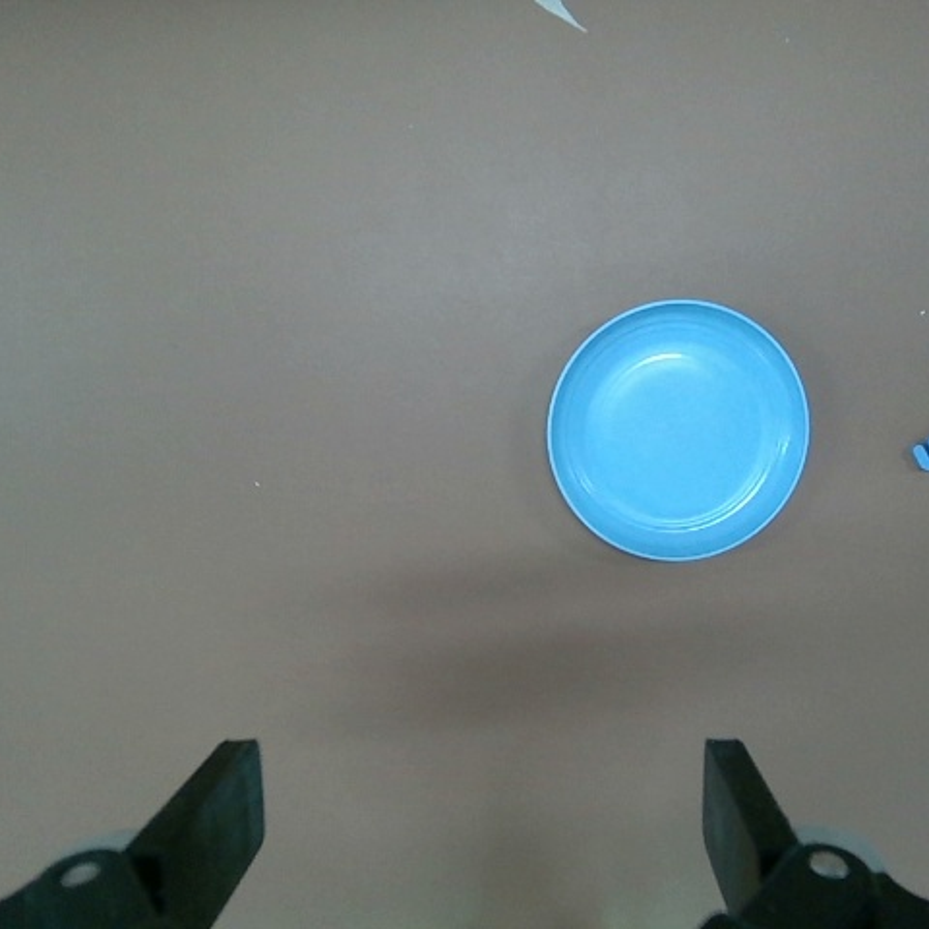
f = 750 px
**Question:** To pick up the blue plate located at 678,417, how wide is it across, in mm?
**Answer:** 196 mm.

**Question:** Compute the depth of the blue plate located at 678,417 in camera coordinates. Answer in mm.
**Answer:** 580 mm.

